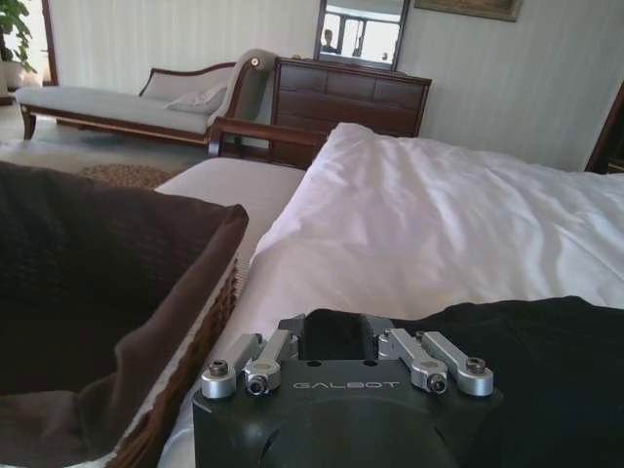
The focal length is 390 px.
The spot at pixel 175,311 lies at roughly 10.6 inches from the camera.
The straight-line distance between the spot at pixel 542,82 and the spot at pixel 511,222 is 118.0 inches.
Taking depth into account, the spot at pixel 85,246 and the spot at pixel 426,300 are 15.9 inches apart.
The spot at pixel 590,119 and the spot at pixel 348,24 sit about 81.7 inches from each other.
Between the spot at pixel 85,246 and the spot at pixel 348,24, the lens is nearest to the spot at pixel 85,246.
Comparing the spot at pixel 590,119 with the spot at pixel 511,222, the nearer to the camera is the spot at pixel 511,222.
